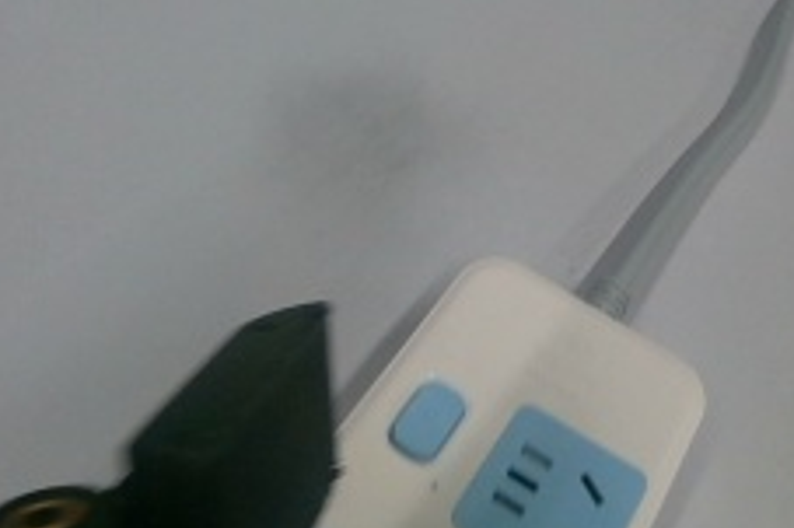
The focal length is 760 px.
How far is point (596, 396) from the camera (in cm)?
18.3
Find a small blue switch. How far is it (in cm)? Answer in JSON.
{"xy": [424, 424], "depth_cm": 17.2}
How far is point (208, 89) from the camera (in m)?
0.249
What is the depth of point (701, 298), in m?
0.239
